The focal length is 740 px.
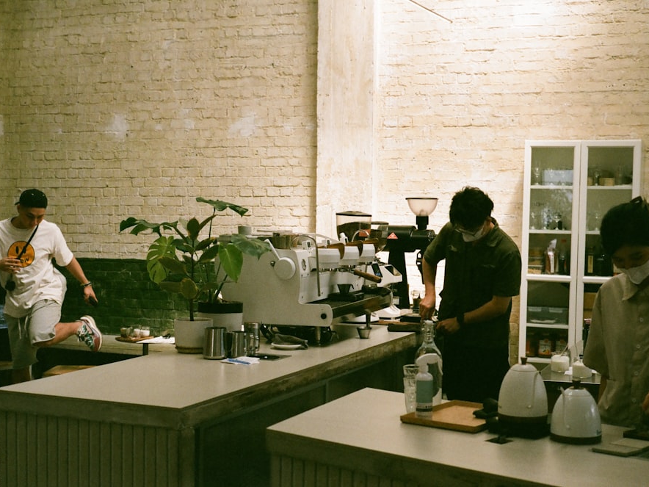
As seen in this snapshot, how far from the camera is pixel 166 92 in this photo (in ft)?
22.6

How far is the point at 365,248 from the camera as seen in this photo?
427cm

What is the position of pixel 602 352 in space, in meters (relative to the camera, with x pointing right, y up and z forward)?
(0.93, -0.36, 2.48)

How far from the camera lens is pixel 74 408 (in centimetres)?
257

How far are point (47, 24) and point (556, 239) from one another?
522cm

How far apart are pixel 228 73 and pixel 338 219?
200 cm

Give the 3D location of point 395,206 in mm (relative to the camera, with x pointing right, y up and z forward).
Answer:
(615, 318, 6438)

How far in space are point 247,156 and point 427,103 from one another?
5.42 ft

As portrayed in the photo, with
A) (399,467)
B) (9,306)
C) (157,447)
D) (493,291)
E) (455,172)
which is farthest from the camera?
(455,172)

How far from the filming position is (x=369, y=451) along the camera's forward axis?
2044mm

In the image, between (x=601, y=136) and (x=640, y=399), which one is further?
(x=601, y=136)

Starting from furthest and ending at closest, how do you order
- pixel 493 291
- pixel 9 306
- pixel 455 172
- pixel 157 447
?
pixel 455 172
pixel 9 306
pixel 493 291
pixel 157 447

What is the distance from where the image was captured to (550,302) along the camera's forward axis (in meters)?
5.69

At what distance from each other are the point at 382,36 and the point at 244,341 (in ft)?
12.8

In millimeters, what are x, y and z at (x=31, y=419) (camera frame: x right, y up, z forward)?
(-1048, -627, 2658)

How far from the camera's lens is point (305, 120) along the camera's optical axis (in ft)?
21.2

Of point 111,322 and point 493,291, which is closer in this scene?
point 493,291

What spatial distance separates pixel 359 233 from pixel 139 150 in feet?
10.2

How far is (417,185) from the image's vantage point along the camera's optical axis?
6.37 m

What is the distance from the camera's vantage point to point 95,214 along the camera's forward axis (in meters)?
7.16

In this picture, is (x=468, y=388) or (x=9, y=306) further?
(x=9, y=306)

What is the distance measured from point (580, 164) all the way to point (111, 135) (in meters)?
4.25

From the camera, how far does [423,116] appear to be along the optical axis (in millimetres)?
6320
